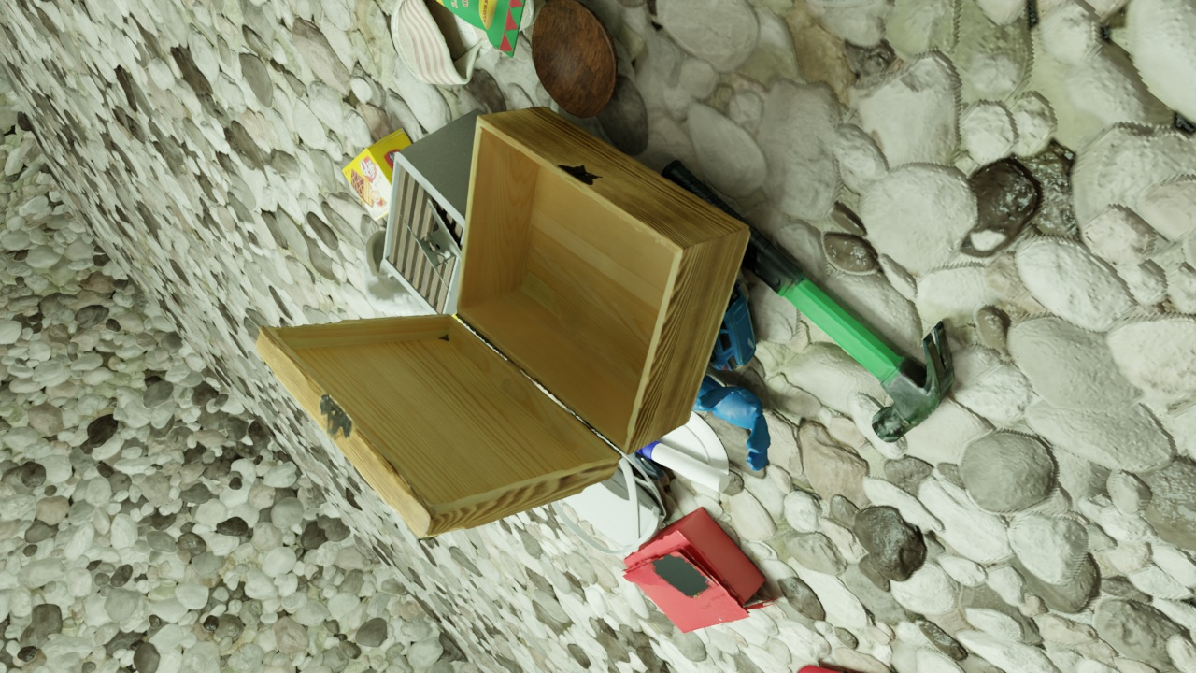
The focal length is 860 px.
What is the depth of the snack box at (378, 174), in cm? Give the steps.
Edge pixels: (348, 183), (411, 140)
True size ≈ 10.2 cm
Apparent size = √((411 - 348)² + (183 - 140)²) = 76 px
Distance from the camera = focal length · true size / apparent size = 860 · 10.2 / 76 = 115.4 cm
